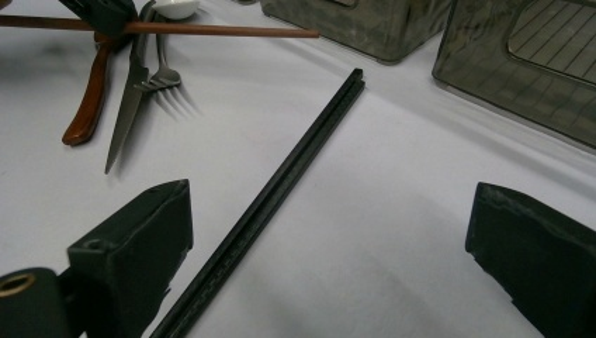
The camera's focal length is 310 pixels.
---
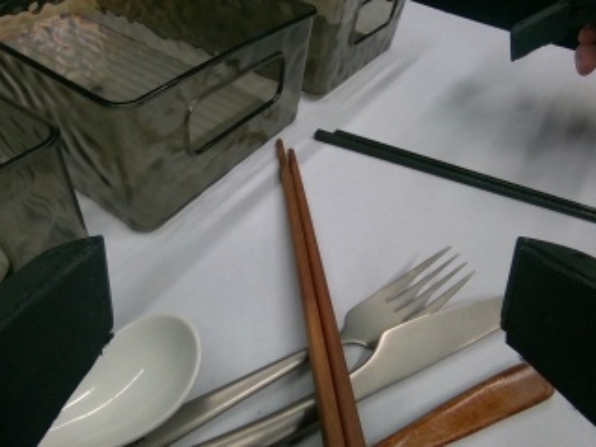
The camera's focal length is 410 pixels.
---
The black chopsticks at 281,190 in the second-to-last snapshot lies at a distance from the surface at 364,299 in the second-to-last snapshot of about 62 millimetres.
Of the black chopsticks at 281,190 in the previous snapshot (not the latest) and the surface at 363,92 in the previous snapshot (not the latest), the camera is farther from the surface at 363,92 in the previous snapshot (not the latest).
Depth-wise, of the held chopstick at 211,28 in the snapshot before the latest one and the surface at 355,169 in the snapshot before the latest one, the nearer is the surface at 355,169 in the snapshot before the latest one.
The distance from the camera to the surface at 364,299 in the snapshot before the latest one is 118 millimetres.
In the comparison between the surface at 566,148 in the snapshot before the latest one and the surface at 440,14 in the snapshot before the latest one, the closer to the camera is the surface at 566,148 in the snapshot before the latest one.
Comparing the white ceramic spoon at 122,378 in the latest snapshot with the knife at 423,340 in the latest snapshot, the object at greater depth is the knife.
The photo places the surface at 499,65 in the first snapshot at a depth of 161 millimetres.
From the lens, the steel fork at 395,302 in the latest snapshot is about 199 millimetres away.
